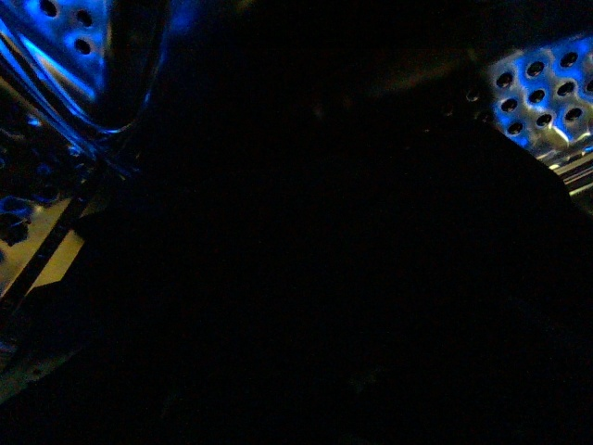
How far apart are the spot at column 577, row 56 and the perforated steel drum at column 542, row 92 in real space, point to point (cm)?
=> 2.5 centimetres
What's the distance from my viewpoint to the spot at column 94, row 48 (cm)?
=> 22.4 centimetres
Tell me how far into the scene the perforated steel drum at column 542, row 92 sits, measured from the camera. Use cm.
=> 23.7 centimetres
